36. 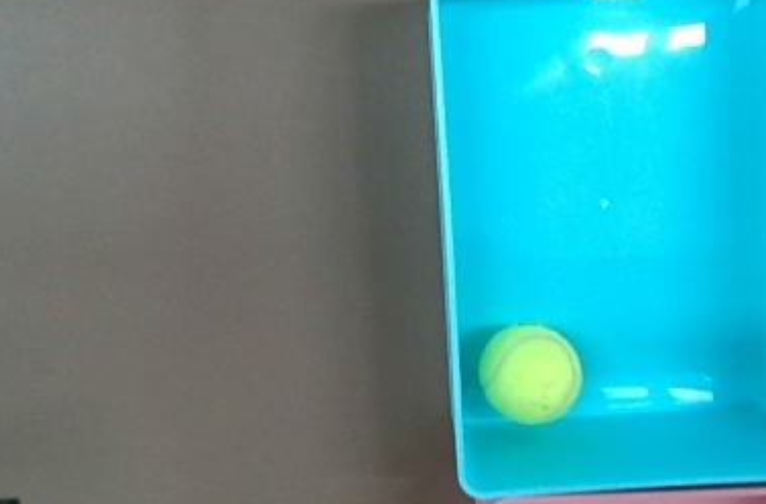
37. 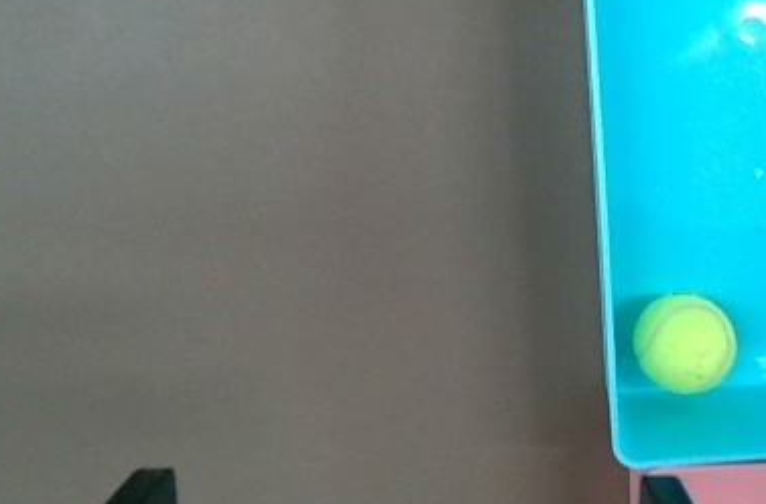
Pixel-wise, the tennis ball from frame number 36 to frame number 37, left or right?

right

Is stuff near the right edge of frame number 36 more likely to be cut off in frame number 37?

yes

